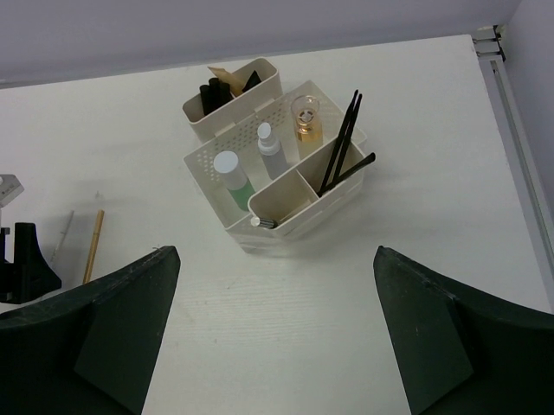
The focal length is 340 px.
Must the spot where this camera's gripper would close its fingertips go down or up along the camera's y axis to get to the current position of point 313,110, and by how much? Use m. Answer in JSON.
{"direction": "up", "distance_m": 0.138}

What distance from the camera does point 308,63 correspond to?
1.914 ft

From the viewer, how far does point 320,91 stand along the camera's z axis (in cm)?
43.5

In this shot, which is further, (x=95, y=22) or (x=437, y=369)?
(x=95, y=22)

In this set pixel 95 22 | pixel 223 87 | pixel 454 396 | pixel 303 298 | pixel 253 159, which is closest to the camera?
pixel 454 396

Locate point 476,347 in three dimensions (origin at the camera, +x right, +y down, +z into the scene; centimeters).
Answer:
(4.3, 3.0, 7.2)

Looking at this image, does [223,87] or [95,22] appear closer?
[223,87]

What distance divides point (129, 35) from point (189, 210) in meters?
0.347

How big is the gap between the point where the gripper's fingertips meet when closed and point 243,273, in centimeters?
32.1

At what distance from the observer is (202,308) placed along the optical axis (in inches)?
17.72

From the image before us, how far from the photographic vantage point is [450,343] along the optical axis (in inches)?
3.25

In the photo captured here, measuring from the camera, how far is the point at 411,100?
20.60 inches

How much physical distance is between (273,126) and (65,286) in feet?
1.250

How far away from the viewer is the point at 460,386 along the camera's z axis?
7.8cm

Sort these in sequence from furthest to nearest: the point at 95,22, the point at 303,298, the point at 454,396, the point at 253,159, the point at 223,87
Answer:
the point at 95,22
the point at 253,159
the point at 303,298
the point at 223,87
the point at 454,396

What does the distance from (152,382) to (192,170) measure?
0.890 feet

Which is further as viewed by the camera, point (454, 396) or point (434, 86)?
point (434, 86)

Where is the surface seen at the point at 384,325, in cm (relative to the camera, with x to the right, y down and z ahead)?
(13.3, 14.3, 40.8)

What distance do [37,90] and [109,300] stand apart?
2.497ft

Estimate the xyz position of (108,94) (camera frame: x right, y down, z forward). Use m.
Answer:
(-0.309, -0.209, 0.632)

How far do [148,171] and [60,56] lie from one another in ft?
1.072

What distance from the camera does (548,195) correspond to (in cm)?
46.7

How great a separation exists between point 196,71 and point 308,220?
1.297ft

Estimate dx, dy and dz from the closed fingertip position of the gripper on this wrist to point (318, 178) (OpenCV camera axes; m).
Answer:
(0.051, -0.052, 0.241)

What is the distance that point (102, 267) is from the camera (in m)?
0.496

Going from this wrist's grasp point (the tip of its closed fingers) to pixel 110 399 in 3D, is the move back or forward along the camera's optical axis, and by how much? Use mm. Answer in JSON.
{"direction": "back", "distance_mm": 59}

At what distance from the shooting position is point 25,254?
0.420 metres
